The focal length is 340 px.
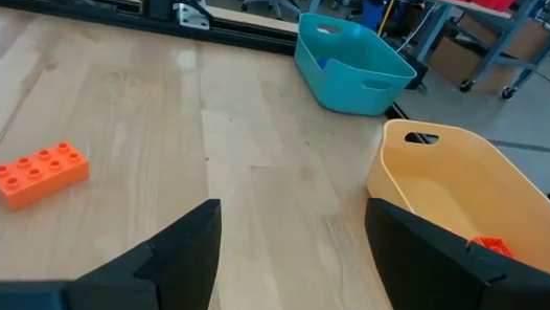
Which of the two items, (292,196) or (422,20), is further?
(422,20)

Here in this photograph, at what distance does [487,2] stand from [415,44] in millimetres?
790

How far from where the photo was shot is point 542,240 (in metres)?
0.325

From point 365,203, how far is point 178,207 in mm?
198

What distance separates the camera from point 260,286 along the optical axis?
0.262 m

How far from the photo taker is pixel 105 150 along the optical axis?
319mm

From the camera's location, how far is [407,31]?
140.62 inches

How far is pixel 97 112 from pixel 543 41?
3853 millimetres

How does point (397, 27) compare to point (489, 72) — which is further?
point (397, 27)

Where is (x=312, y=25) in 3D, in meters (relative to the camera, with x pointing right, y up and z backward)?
(0.063, 0.222, -0.583)

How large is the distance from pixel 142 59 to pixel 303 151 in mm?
262

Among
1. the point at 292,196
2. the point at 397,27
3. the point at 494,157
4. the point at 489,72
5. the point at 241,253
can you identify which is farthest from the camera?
the point at 397,27

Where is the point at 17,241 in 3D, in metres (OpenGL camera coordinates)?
(-0.183, -0.061, -0.231)

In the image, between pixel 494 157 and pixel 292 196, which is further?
pixel 494 157

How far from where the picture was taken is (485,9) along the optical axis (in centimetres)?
246.7

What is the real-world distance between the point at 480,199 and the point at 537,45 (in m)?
3.569

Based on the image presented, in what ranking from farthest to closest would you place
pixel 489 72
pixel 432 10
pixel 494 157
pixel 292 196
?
pixel 489 72
pixel 432 10
pixel 494 157
pixel 292 196

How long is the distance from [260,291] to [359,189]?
179 mm

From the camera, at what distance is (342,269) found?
0.977 ft

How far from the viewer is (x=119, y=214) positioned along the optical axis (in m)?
0.272

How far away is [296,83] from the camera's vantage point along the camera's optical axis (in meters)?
0.539

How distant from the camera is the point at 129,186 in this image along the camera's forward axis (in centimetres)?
29.5

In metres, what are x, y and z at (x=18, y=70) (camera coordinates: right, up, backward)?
(-0.292, 0.096, -0.368)
